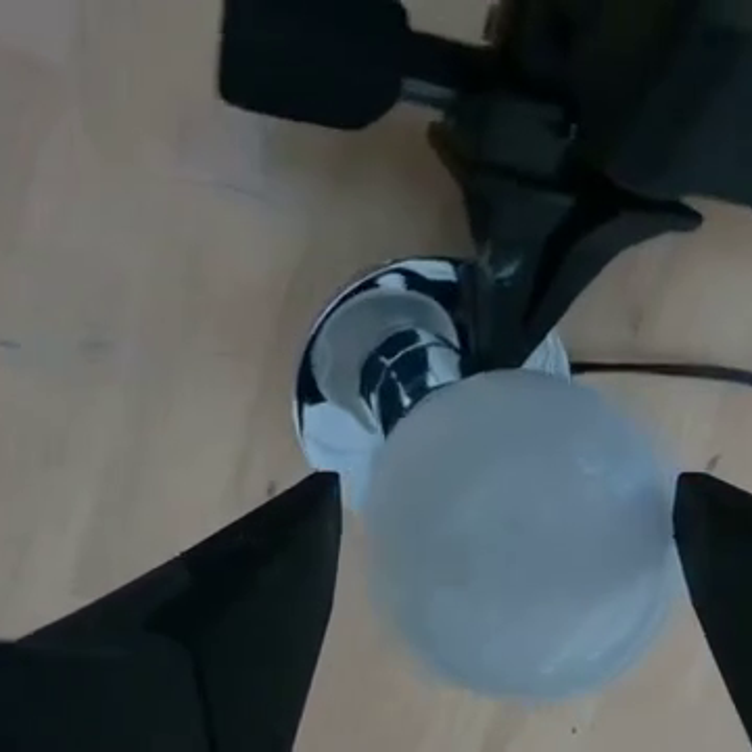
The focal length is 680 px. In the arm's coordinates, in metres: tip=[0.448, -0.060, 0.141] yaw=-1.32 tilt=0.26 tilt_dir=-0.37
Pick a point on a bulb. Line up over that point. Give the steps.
Bulb: pixel (523, 531)
Where the gripper would land: (504, 495)
Error right in the image ≈ 0.003 m
Error up in the image ≈ -0.005 m
Image right, in the arm's axes = (cos(yaw), sin(yaw)) = (cos(-1.32), sin(-1.32)) = (0.248, -0.969)
Image up, in the arm's axes = (-sin(yaw), cos(yaw)) = (0.969, 0.248)
Move = error right · image right + error up · image up = 0.003 · (0.248, -0.969) + (-0.005) · (0.969, 0.248) = (-0.004, -0.004) m
Target = tip + move = (0.448, -0.060) + (-0.004, -0.004) = (0.444, -0.064) m
Length of the move = √((-0.004)² + (-0.004)²) = 0.006 m
Lined up before moving (within 0.02 m)? 0.006 < 0.02, so yes
